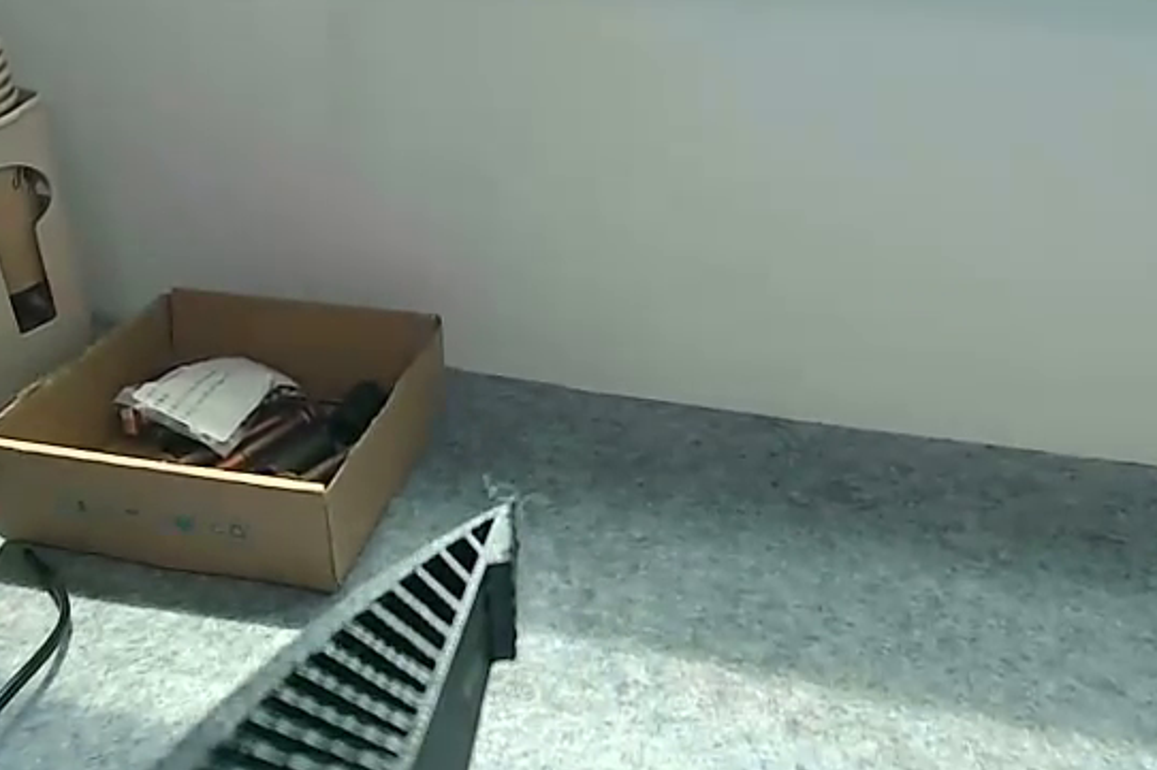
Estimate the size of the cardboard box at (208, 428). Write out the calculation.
True size ≈ 16.6 cm
Opposite edges: (15, 401), (414, 458)
Size in the image = √((414 - 15)² + (458 - 401)²) = 403 px
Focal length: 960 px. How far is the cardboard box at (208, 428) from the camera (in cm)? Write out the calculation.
Depth = focal length · true size / size in the image = 960 · 16.6 / 403 = 39.5 cm
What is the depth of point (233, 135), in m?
0.496
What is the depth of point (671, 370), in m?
0.501
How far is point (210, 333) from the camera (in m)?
0.500
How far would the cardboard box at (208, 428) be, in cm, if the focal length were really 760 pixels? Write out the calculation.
Depth = focal length · true size / size in the image = 760 · 16.6 / 403 = 31.3 cm
